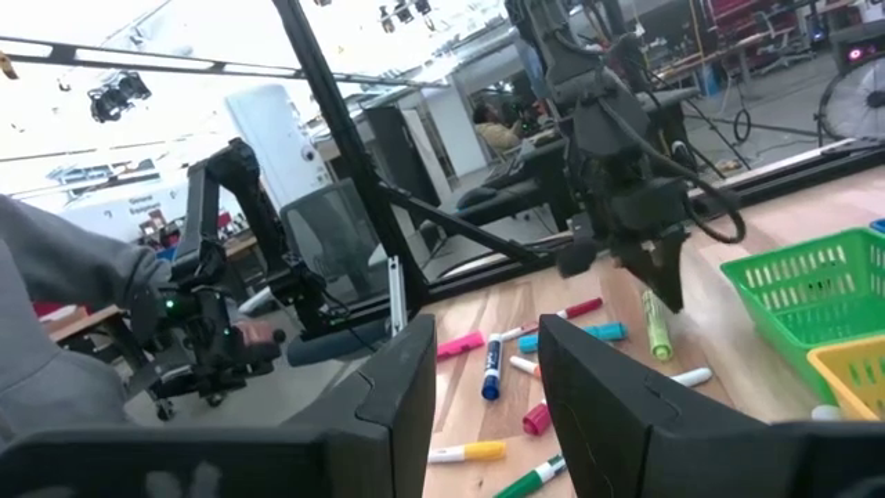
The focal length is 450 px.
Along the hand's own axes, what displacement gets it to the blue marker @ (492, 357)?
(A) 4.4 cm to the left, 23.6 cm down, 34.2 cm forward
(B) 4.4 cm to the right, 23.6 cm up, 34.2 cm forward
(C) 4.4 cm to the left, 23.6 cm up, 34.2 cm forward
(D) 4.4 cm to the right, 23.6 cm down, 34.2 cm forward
D

